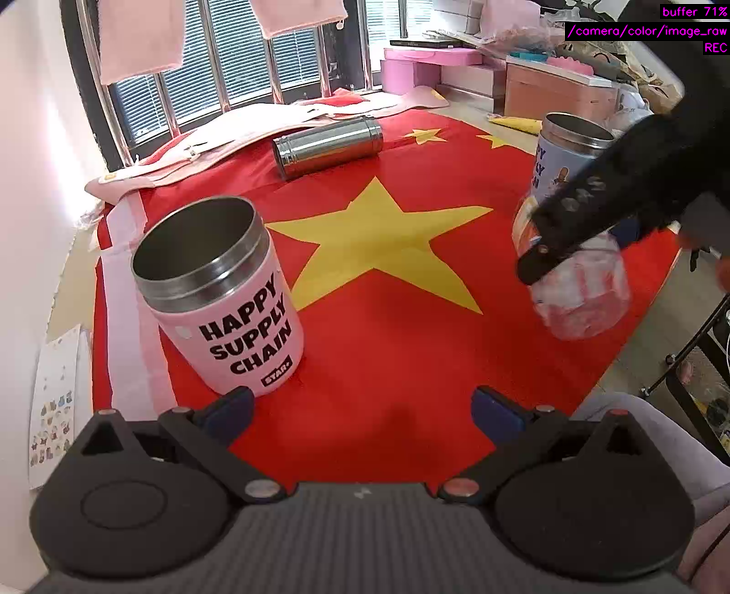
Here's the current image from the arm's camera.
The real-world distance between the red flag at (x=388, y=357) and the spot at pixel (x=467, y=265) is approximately 114mm.
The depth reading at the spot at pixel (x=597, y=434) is 68mm.
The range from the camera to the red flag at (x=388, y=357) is 231mm.
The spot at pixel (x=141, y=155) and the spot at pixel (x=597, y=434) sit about 905mm from each other.
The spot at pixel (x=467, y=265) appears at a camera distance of 285mm.
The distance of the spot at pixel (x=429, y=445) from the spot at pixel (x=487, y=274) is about 155mm.
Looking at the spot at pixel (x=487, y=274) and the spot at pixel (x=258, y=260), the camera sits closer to the spot at pixel (x=258, y=260).
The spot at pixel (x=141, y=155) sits 632mm from the camera.
